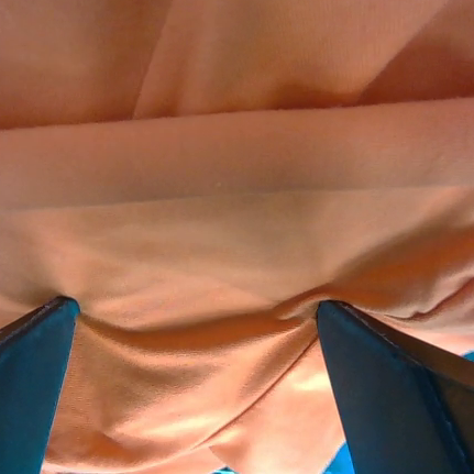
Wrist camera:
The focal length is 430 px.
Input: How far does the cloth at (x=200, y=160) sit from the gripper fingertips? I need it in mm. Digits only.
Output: 61
